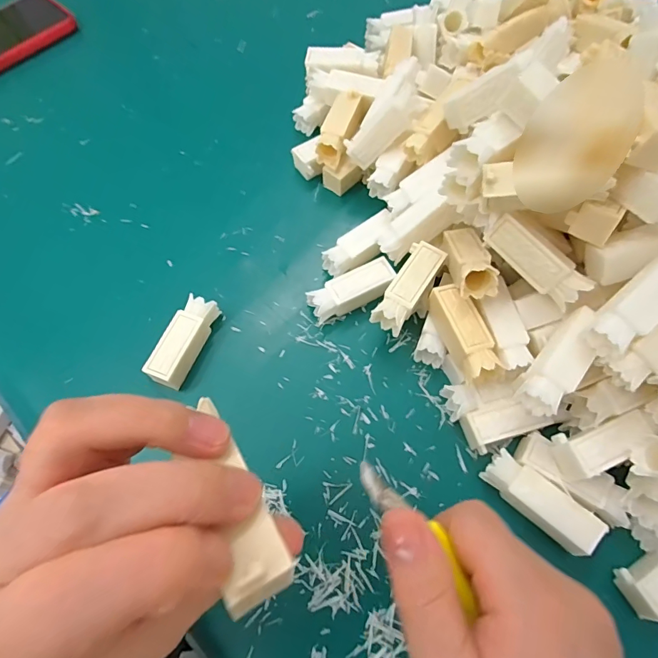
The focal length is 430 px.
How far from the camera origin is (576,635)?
13.6 centimetres

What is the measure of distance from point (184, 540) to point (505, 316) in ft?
0.724

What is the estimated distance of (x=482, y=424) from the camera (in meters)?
0.252

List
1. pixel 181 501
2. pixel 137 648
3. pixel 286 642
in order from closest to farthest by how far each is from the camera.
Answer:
pixel 181 501 → pixel 137 648 → pixel 286 642

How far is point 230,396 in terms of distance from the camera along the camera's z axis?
283mm

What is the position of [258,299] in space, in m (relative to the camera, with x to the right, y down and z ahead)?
(-0.051, -0.021, 0.313)

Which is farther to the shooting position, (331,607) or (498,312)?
(498,312)

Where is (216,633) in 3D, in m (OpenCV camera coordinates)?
(-0.060, 0.161, 0.229)

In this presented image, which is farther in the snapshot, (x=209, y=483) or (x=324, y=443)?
(x=324, y=443)

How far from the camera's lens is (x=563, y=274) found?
23.6cm

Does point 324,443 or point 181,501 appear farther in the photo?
point 324,443

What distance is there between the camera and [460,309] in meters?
0.259

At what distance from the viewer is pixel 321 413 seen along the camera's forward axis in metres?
0.277

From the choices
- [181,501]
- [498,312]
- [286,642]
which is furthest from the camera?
[498,312]

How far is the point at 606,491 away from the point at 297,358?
19.4 cm

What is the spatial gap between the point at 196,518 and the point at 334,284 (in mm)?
204

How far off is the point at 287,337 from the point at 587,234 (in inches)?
7.46

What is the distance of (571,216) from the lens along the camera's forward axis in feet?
0.777

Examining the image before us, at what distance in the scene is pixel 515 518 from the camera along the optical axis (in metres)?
0.248

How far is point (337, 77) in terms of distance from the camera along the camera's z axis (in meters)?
0.350

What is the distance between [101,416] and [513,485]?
0.211 m

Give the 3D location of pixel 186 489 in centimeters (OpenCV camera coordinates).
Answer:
(-3.6, 4.0, 10.9)

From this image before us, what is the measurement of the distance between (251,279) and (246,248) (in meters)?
0.029
